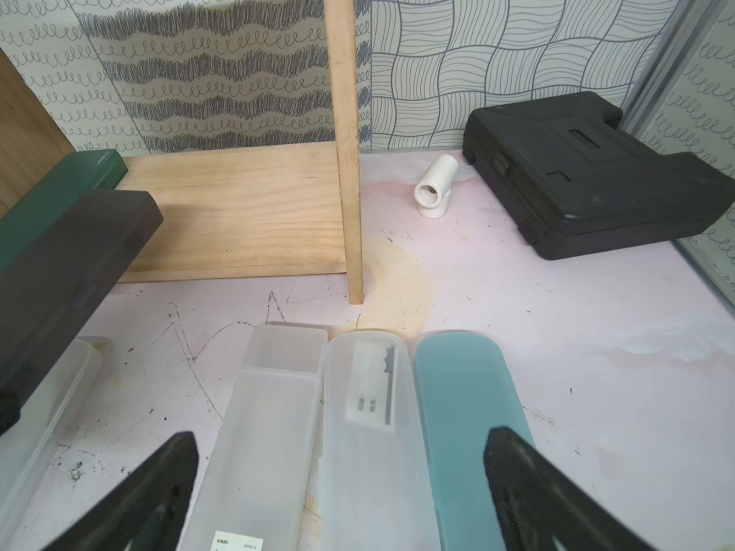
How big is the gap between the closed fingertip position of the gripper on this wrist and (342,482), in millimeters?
149

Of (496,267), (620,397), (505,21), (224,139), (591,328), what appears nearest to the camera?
(620,397)

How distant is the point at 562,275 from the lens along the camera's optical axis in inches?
13.91

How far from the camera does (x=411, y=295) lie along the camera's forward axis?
0.338m

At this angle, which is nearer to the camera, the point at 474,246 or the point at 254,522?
the point at 254,522

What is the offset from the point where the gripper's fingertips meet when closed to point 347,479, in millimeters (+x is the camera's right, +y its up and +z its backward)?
(-6, -85, -124)

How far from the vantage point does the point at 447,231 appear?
39.7 cm

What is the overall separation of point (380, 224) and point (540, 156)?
197 mm

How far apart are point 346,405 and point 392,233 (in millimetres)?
214

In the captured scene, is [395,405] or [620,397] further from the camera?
[620,397]

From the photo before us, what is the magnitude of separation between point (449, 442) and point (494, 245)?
0.225 meters

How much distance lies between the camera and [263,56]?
1.430ft

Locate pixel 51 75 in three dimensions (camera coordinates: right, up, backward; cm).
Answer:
(-50.7, 29.9, -44.0)

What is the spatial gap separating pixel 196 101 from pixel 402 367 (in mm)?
504

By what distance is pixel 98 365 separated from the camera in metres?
0.282

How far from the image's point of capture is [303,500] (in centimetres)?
21.3

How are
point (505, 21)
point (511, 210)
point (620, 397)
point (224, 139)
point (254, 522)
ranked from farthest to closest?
point (224, 139) → point (505, 21) → point (511, 210) → point (620, 397) → point (254, 522)

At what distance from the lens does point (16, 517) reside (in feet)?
0.693

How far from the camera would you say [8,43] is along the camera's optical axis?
408 mm

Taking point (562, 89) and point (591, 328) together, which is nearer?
point (591, 328)

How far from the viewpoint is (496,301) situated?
0.334 m

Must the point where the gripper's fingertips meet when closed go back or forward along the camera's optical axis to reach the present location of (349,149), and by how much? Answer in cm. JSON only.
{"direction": "forward", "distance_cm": 10.4}

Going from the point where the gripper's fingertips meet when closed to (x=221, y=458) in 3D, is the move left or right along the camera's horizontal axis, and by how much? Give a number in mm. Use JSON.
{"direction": "left", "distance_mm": 99}

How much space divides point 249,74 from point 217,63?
0.048m

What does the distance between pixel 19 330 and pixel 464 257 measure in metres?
0.385

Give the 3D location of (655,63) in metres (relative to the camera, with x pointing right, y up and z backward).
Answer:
(0.391, 0.272, -0.458)

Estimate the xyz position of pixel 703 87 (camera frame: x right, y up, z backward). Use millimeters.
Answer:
(419, 221, -427)
